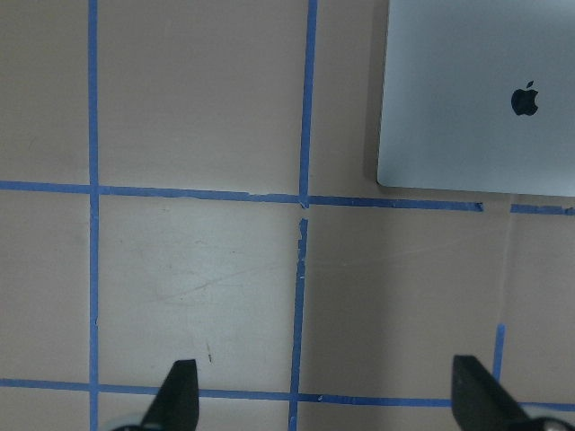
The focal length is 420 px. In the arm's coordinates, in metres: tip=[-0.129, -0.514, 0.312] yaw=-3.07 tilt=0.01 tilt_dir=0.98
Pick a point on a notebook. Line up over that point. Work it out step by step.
Notebook: at (476, 90)
Where the gripper would land: (302, 236)
Error right in the picture ≈ 0.191 m
Error up in the picture ≈ 0.161 m
Picture right, in the arm's axes = (cos(yaw), sin(yaw)) = (cos(-3.07), sin(-3.07)) = (-0.997, -0.072)
Picture up, in the arm's axes = (-sin(yaw), cos(yaw)) = (0.072, -0.997)
Move = error right · picture right + error up · picture up = 0.191 · (-0.997, -0.072) + 0.161 · (0.072, -0.997) = (-0.179, -0.174) m
Target = tip + move = (-0.129, -0.514) + (-0.179, -0.174) = (-0.308, -0.688) m
Distance to move = √((-0.179)² + (-0.174)²) = 0.250 m
Already lined up (within 0.02 m)? 0.250 ≥ 0.02, so no
